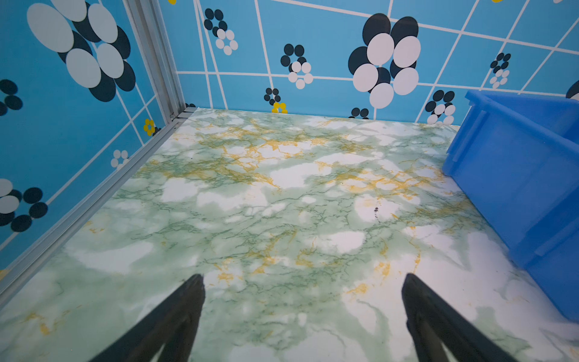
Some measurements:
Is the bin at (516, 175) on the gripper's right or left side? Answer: Right.
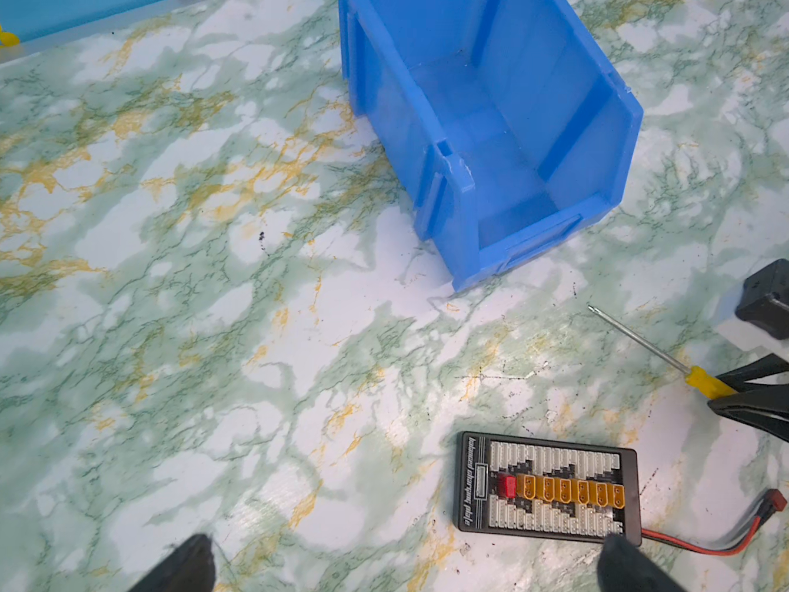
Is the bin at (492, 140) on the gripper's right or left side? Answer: Right.
